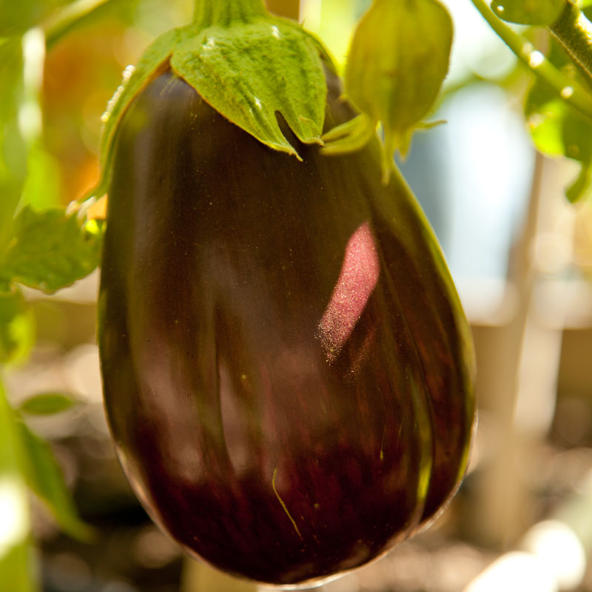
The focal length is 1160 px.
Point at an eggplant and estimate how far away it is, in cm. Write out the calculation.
Pixel: (276, 345)
Opposite edges: (169, 71), (354, 567)
Apparent size = sqrt((354 - 169)^2 + (567 - 71)^2) = 529 px
Physical size ≈ 14.7 cm
Depth = focal length * physical size / apparent size = 1160 * 14.7 / 529 = 32.2 cm
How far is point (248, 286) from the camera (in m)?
0.315
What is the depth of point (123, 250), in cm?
33.2
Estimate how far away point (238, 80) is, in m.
0.327
